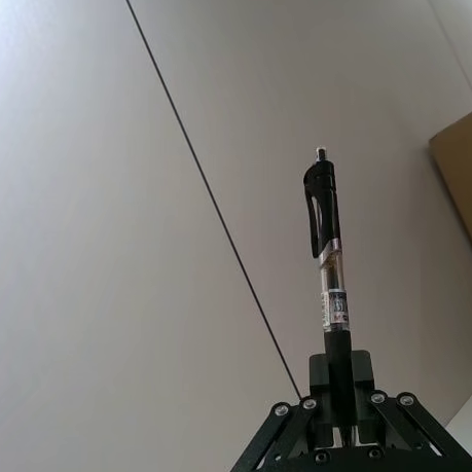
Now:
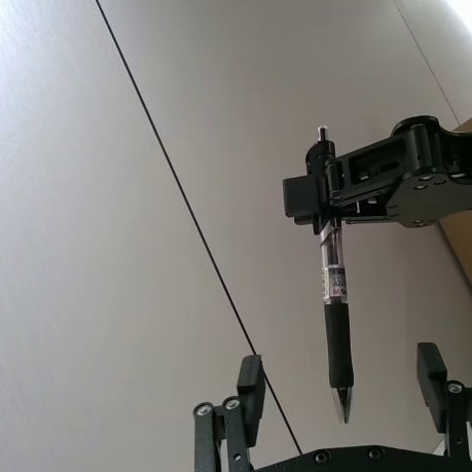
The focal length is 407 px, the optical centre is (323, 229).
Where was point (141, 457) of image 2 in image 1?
[161, 424]
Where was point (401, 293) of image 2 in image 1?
[415, 275]
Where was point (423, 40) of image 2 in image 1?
[445, 17]
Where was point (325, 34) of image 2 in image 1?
[345, 10]
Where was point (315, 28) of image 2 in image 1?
[334, 3]
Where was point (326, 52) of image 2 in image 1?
[345, 29]
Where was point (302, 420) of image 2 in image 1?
hidden
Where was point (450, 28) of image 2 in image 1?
out of view
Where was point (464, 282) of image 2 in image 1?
out of view
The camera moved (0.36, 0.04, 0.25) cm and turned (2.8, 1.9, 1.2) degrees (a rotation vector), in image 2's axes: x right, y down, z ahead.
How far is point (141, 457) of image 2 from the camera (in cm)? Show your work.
Same point in image 1: (161, 424)
Lens distortion: small
Without the rotation = (161, 424) rotated by (-2.8, -1.9, -1.2) degrees = (145, 456)
Parallax in x = 145 − 141 = 4 px, too small to triangulate
Depth ≈ 41.7 cm
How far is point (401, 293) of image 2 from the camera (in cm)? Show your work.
Same point in image 1: (415, 275)
Lens distortion: small
Without the rotation = (415, 275) rotated by (-2.8, -1.9, -1.2) degrees = (403, 293)
Parallax in x = 403 − 401 = 2 px, too small to triangulate
Depth ≈ 78.2 cm
